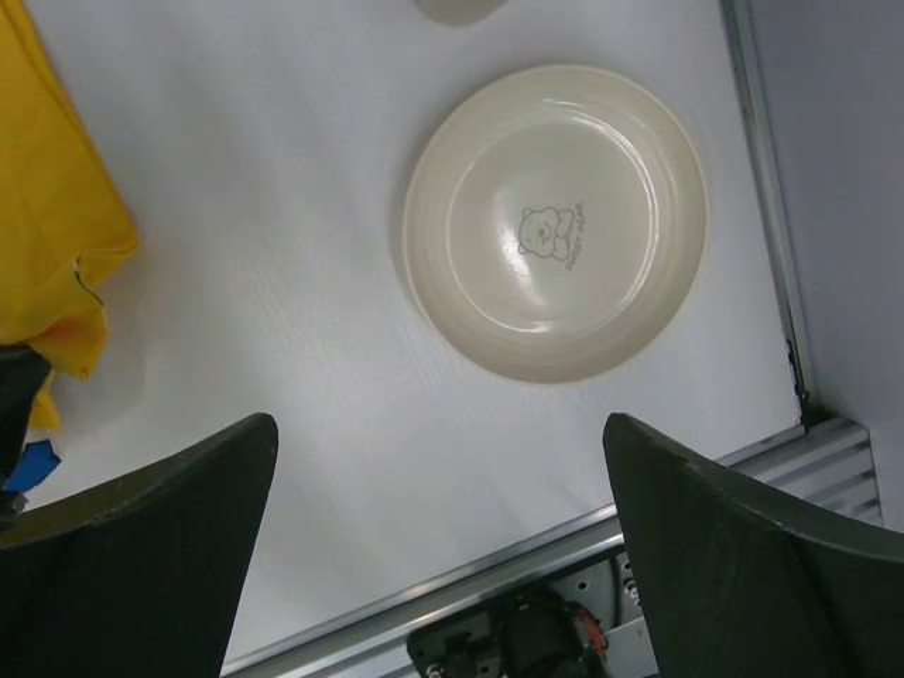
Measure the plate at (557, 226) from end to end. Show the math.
True span ≈ 19.6 cm
Edges: (444, 335), (668, 111)
Apparent span = sqrt((668 - 444)^2 + (335 - 111)^2) = 317 px
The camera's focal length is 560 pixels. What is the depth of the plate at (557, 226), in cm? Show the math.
Depth = focal length * true span / apparent span = 560 * 19.6 / 317 = 34.6 cm
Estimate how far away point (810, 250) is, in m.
0.423
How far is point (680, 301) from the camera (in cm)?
37.3
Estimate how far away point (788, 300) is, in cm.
44.9
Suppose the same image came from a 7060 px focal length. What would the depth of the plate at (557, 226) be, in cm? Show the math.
Depth = focal length * true span / apparent span = 7060 * 19.6 / 317 = 436.5 cm
